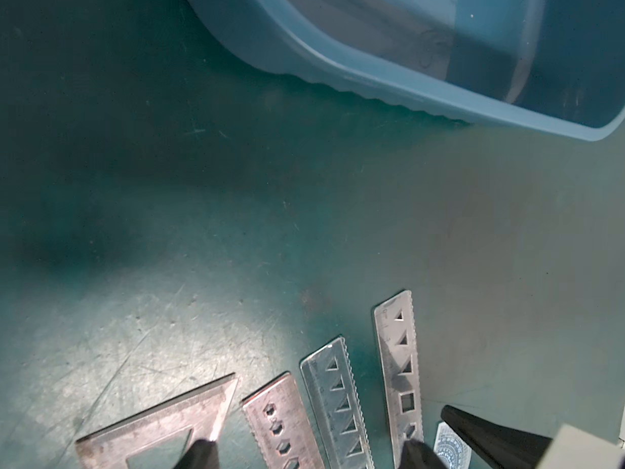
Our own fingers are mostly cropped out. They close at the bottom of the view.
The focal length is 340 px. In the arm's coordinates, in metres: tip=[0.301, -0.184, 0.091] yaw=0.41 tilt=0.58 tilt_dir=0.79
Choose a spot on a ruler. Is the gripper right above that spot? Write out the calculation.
Ruler: pixel (327, 374)
Where the gripper would land: (222, 342)
Offset right in the picture ≈ 0.060 m
Offset up in the picture ≈ -0.035 m
Picture right, in the arm's axes = (cos(yaw), sin(yaw)) = (cos(0.41), sin(0.41)) = (0.917, 0.399)
Picture up, in the arm's axes = (-sin(yaw), cos(yaw)) = (-0.399, 0.917)
Move = offset right × picture right + offset up × picture up = 0.060 × (0.917, 0.399) + (-0.035) × (-0.399, 0.917) = (0.069, -0.008) m
Target = tip + move = (0.301, -0.184) + (0.069, -0.008) = (0.370, -0.192) m
Length of the move = √(0.069² + (-0.008)²) = 0.069 m
Lined up (within 0.02 m)? 0.069 ≥ 0.02, so no
